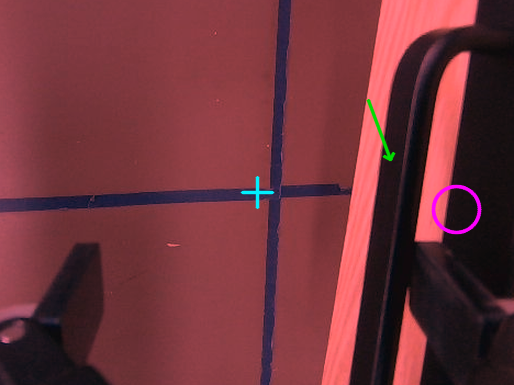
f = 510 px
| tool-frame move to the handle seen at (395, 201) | Right: 3.6 centimetres, then up: 2.4 centimetres, then back: 1.7 centimetres. |
